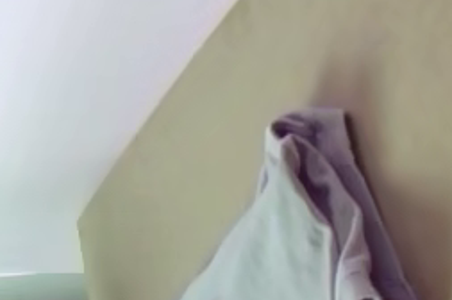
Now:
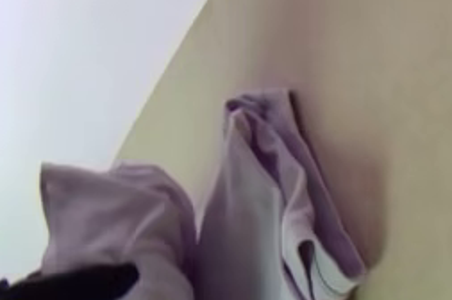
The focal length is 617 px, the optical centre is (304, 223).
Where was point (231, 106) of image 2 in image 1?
[278, 129]
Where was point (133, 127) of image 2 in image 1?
[152, 118]
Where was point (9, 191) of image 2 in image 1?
[18, 176]
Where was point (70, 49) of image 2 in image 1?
[90, 40]
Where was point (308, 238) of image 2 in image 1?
[367, 294]
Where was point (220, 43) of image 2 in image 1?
[258, 47]
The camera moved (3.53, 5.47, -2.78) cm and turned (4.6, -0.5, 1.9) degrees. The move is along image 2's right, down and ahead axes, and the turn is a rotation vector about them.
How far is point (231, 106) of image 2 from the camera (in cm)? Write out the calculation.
Same point in image 1: (278, 129)
Lens distortion: small
With the camera's turn undone = (278, 129) rotated by (-4.6, 0.5, -1.9) degrees = (281, 180)
Parallax in y = 180 − 106 = 74 px
Pixels from centre = 180 − 223 = -43 px
Depth = (focal length × move down − pixels from centre × move ahead) ÷ parallax = (617 × 5.47 − (-43) × (-2.78)) ÷ 74 = (3374.99 − 119.54) ÷ 74 = 3255.45 ÷ 74 = 44.0 cm
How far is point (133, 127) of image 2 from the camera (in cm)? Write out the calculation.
Same point in image 1: (152, 118)
Lens distortion: too large to triangulate
Estimated depth ≈ 69.4 cm
